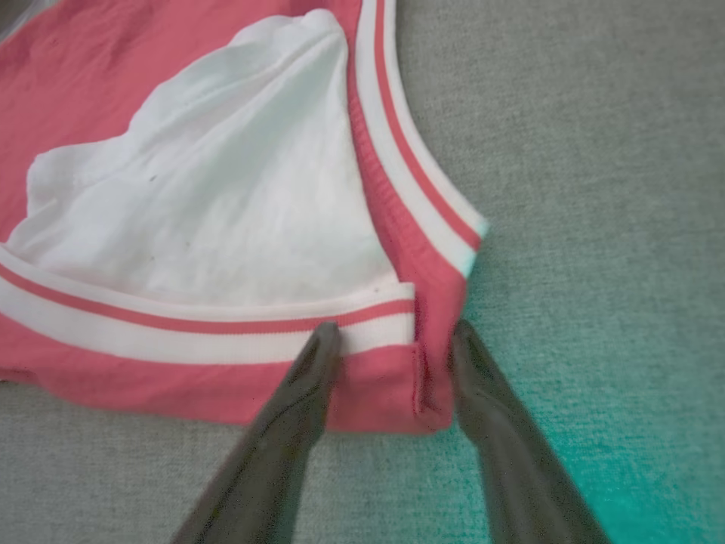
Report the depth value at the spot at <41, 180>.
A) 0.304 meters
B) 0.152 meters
B)
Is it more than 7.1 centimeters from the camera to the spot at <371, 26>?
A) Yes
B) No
A)
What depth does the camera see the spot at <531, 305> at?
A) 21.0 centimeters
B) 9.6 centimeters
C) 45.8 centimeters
B)
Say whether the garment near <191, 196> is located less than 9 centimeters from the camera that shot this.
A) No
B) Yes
A)
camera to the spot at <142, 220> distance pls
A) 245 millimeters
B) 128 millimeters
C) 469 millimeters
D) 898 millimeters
B)
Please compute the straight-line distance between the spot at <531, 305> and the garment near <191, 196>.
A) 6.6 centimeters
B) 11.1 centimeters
B)
